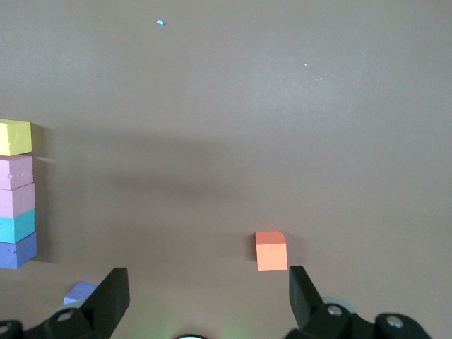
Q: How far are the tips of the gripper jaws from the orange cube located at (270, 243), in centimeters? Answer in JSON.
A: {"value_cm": 41}
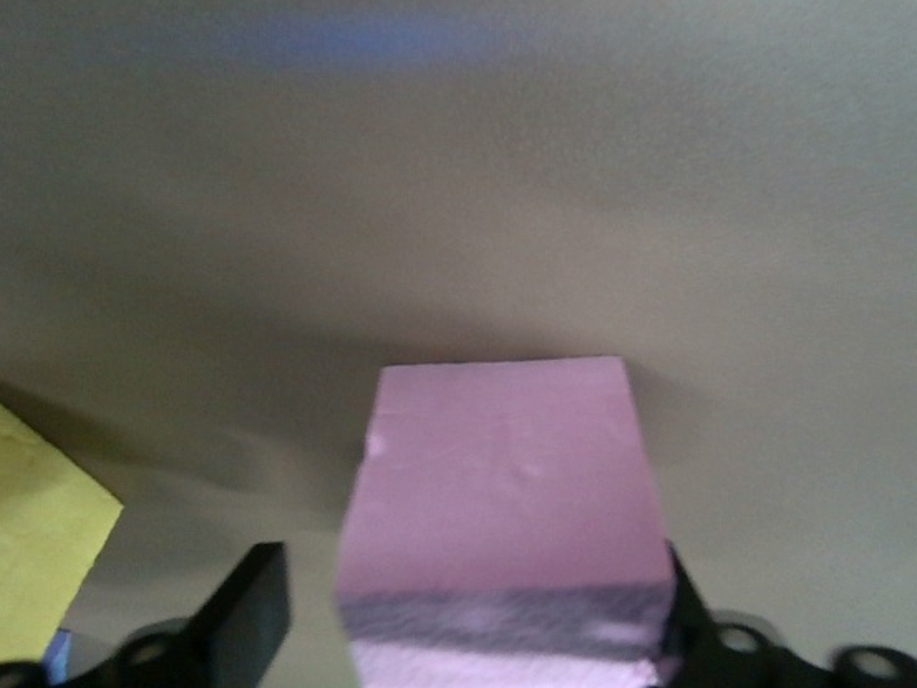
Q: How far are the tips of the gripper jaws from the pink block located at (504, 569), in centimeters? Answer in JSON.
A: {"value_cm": 6}
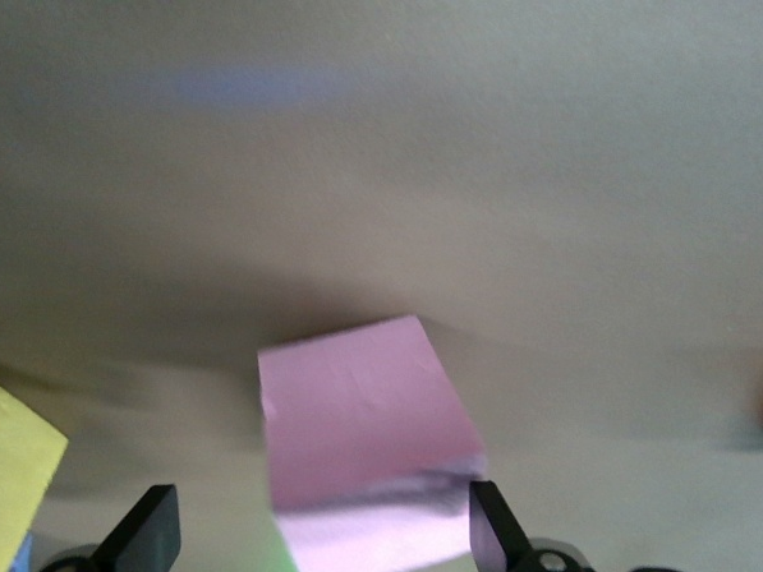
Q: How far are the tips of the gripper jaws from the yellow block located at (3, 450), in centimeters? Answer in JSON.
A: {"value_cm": 12}
